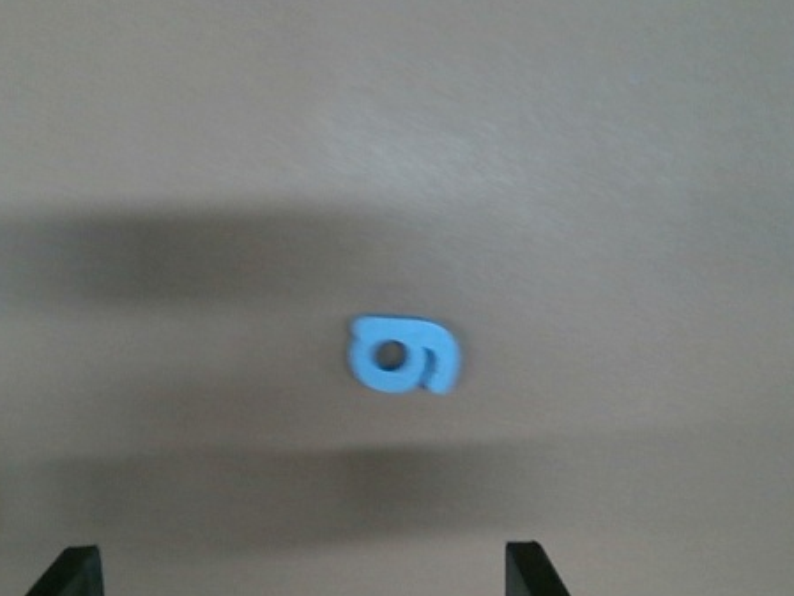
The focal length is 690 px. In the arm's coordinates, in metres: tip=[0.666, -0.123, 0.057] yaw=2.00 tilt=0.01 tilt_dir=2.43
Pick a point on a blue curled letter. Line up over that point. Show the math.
Blue curled letter: pixel (430, 363)
Going straight down, the gripper lands at: (314, 459)
Error right in the image ~ 0.039 m
Error up in the image ~ 0.032 m
Image right, in the arm's axes = (cos(yaw), sin(yaw)) = (cos(2.00), sin(2.00)) = (-0.416, 0.909)
Image up, in the arm's axes = (-sin(yaw), cos(yaw)) = (-0.909, -0.416)
Move = error right * image right + error up * image up = 0.039 * (-0.416, 0.909) + 0.032 * (-0.909, -0.416) = (-0.045, 0.022) m
Target = tip + move = (0.666, -0.123) + (-0.045, 0.022) = (0.621, -0.101) m
Distance to move = sqrt((-0.045)**2 + 0.022**2) = 0.050 m
Lined up before moving (within 0.02 m)? 0.050 >= 0.02, so no
